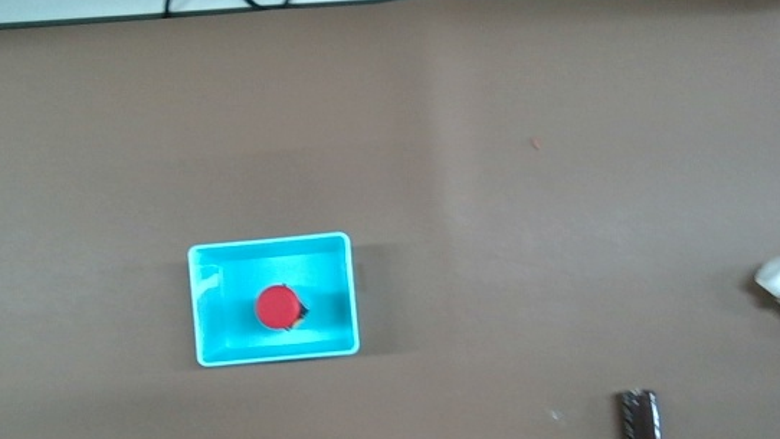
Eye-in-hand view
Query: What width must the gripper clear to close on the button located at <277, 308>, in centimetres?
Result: approximately 3.9 centimetres
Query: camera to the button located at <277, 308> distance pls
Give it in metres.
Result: approximately 0.488 metres
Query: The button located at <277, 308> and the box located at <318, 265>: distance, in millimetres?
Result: approximately 95 millimetres
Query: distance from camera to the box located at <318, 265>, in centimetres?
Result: approximately 56.7 centimetres
